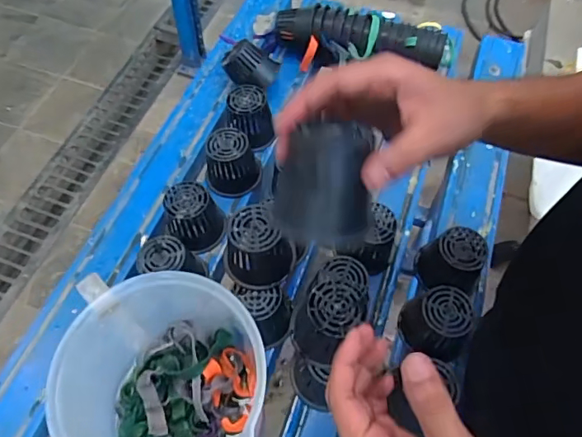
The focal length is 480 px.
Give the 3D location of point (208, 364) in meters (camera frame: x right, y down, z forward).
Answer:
(-0.069, 0.122, 0.403)

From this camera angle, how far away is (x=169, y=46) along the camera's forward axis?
203.6 centimetres

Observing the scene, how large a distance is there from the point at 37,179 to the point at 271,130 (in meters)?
1.314

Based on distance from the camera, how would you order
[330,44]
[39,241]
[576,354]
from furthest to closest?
[39,241] → [330,44] → [576,354]

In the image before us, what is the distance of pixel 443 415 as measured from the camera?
265mm

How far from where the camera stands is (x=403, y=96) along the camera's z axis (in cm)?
31.7

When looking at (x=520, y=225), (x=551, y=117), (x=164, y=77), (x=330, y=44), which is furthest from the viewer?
(x=164, y=77)

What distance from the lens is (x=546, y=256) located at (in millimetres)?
422

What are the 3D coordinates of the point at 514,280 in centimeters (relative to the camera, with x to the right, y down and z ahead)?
(20.0, 5.6, 42.9)

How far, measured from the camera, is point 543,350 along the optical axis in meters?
0.415

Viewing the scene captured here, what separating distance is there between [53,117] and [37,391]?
4.953 feet

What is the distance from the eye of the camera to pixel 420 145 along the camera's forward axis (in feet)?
1.016

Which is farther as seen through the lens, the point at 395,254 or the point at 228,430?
the point at 395,254

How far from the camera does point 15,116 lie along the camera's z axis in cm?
179.9

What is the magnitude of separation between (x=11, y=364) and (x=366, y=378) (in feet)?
1.390

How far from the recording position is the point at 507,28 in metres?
2.105

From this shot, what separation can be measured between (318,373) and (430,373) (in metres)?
0.221

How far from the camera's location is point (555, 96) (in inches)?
14.38

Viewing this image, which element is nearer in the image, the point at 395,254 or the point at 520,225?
the point at 395,254

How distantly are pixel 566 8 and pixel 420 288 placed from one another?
143.9 centimetres

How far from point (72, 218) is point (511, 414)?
1484mm

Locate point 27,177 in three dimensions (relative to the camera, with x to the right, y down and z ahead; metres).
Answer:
(-0.915, -0.142, 1.669)

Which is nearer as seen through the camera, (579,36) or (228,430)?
(228,430)
